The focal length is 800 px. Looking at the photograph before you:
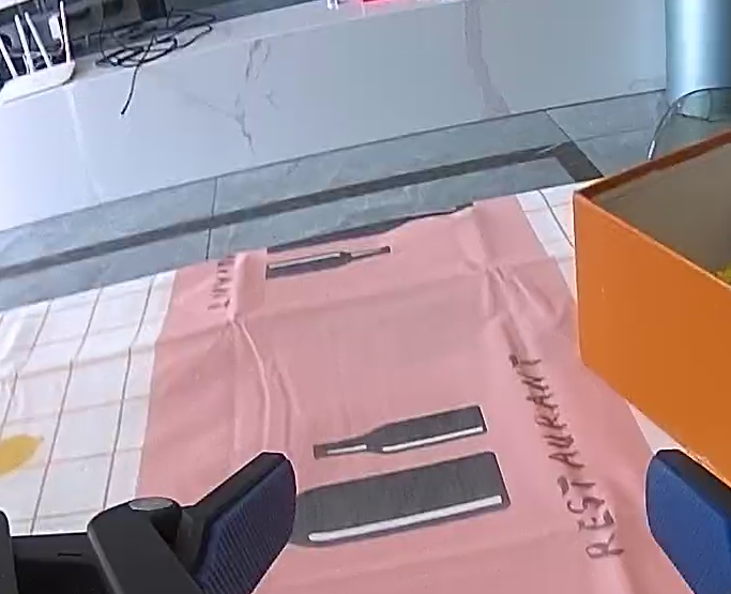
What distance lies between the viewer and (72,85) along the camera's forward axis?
1.665 meters

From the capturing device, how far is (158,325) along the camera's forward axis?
59.5cm

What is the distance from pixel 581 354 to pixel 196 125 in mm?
1445

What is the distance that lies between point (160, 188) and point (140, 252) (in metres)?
0.277

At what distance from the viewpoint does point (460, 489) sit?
0.411 meters

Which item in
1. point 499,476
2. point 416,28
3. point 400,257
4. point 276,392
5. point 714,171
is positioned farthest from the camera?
point 416,28

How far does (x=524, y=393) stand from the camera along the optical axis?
46.1 cm

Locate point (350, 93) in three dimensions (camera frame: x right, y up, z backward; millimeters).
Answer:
(-39, 454, -1757)

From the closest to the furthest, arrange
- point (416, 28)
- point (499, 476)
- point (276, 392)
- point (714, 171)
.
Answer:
1. point (499, 476)
2. point (714, 171)
3. point (276, 392)
4. point (416, 28)

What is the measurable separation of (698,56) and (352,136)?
2.647ft

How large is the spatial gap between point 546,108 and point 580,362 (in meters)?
1.464

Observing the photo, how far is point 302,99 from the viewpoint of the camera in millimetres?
1753

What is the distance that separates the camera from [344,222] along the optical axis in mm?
1549

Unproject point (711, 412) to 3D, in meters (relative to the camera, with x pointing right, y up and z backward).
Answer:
(0.169, -0.058, -0.366)

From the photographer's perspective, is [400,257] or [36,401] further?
[400,257]

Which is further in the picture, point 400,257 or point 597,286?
point 400,257

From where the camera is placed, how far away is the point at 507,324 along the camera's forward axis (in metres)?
0.515

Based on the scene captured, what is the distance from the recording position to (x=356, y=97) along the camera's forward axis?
1766 mm

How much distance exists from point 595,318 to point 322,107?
1.415 metres

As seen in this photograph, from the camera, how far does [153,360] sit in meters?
0.558

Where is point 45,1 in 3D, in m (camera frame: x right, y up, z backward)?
(-0.812, 0.716, -1.777)

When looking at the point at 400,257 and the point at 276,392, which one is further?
the point at 400,257

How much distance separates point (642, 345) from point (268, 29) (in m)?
1.505
